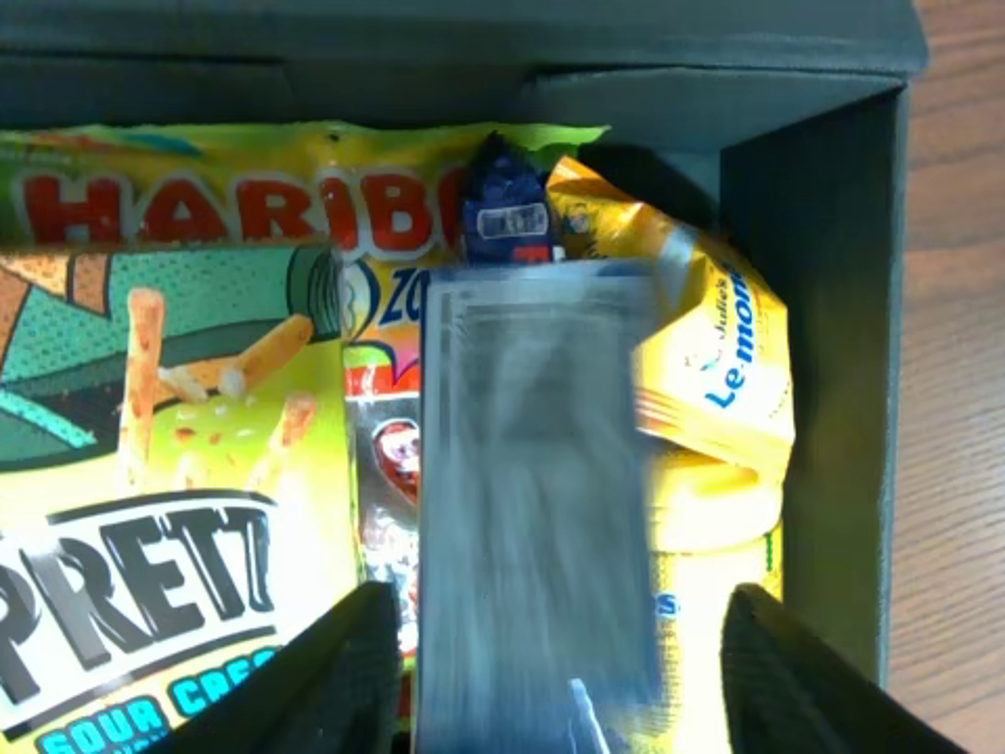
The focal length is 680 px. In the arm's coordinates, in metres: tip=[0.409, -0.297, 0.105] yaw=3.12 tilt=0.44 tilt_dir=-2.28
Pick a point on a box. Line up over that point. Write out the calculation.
Box: pixel (748, 91)
Spot straight below the gripper: (444, 448)
Offset right in the image ≈ 0.053 m
Offset up in the image ≈ 0.086 m
Image right, in the arm's axes = (cos(yaw), sin(yaw)) = (cos(3.12), sin(3.12)) = (-1.000, 0.022)
Image up, in the arm's axes = (-sin(yaw), cos(yaw)) = (-0.022, -1.000)
Move = offset right × image right + offset up × image up = 0.053 × (-1.000, 0.022) + 0.086 × (-0.022, -1.000) = (-0.055, -0.085) m
Goal = tip + move = (0.409, -0.297) + (-0.055, -0.085) = (0.354, -0.382) m
Distance to move = √((-0.055)² + (-0.085)²) = 0.101 m
Lined up already (within 0.02 m)? 0.101 ≥ 0.02, so no
